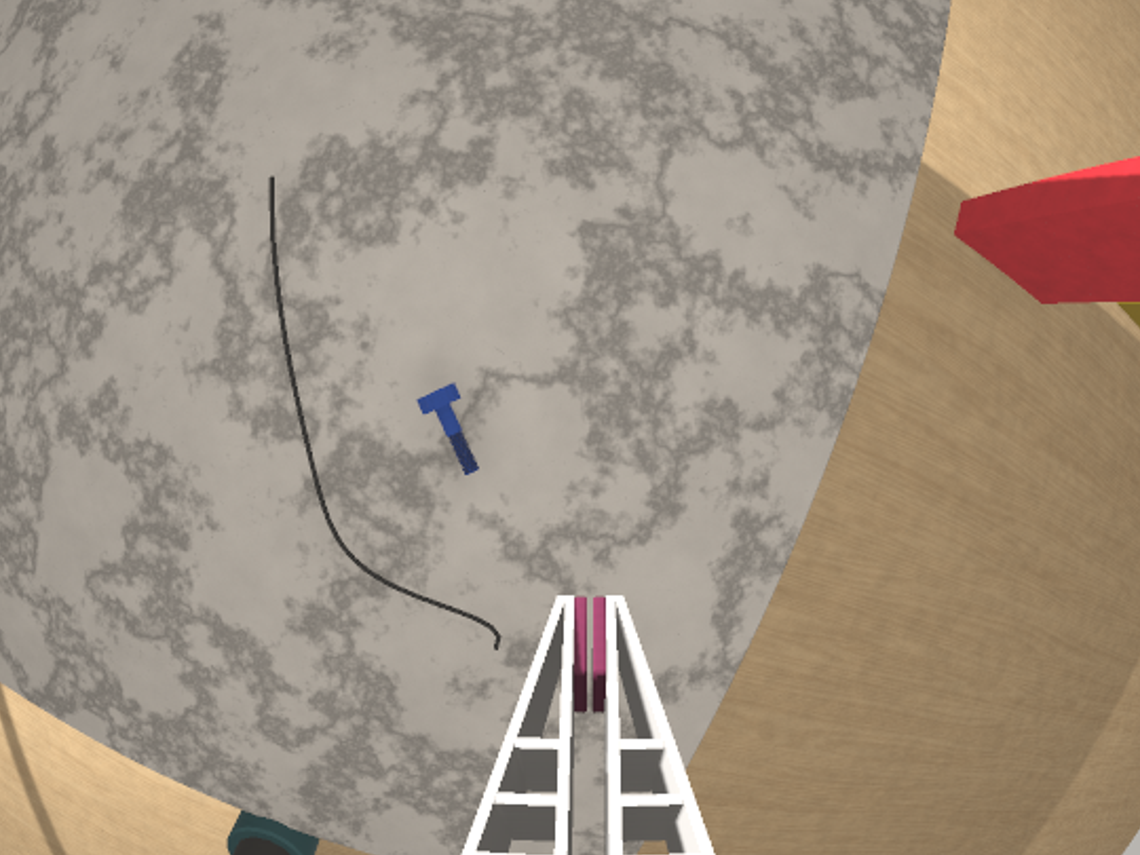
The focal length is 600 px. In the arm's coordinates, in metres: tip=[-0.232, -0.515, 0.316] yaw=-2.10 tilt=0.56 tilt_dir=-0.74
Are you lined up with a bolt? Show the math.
Bolt: pixel (450, 423)
Where the gripper would land: (531, 430)
Gap right in the image ≈ -0.056 m
Gap up in the image ≈ 0.008 m
Image right, in the arm's axes = (cos(yaw), sin(yaw)) = (cos(-2.10), sin(-2.10)) = (-0.505, -0.863)
Image up, in the arm's axes = (-sin(yaw), cos(yaw)) = (0.863, -0.505)
Move = gap right × image right + gap up × image up = -0.056 × (-0.505, -0.863) + 0.008 × (0.863, -0.505) = (0.035, 0.044) m
Target = tip + move = (-0.232, -0.515) + (0.035, 0.044) = (-0.197, -0.471) m
Distance to move = √(0.035² + 0.044²) = 0.056 m
Lined up (within 0.02 m)? 0.056 ≥ 0.02, so no
